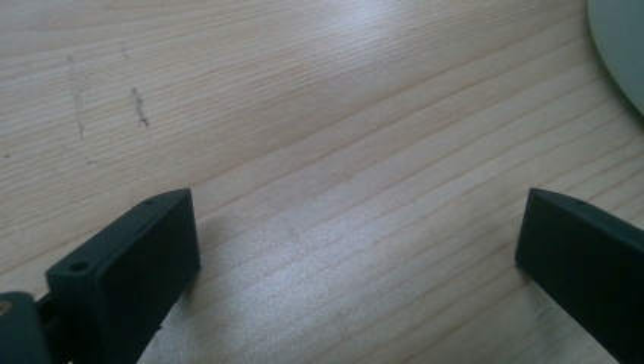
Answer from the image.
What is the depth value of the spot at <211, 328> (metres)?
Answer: 0.101 metres
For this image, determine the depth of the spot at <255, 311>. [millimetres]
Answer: 104 millimetres
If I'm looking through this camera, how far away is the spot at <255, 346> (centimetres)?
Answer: 10.0 centimetres
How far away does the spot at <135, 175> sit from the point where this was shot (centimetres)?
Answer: 12.2 centimetres
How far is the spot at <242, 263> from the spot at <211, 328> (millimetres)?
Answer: 21 millimetres
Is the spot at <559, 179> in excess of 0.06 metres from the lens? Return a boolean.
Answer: true
